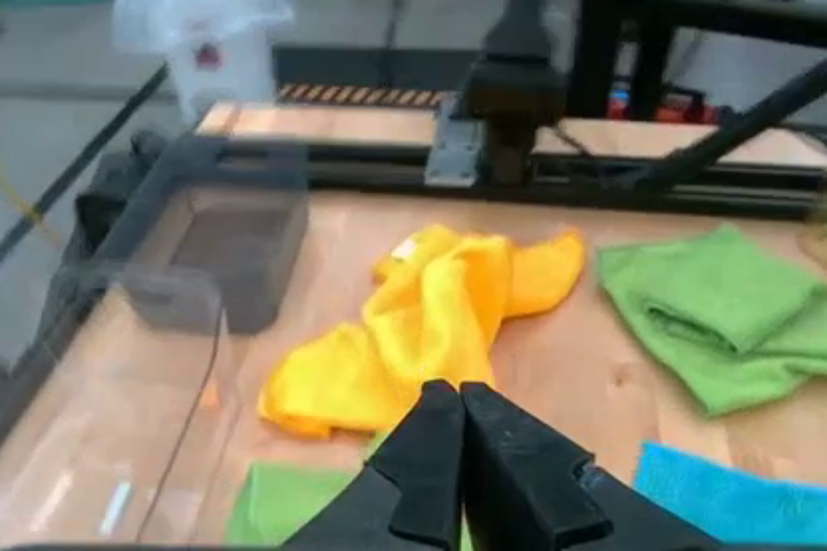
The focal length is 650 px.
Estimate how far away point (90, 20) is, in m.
3.413
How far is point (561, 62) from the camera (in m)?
0.592
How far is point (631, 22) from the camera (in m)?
0.965
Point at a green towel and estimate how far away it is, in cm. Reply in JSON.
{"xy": [738, 321], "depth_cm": 50.5}
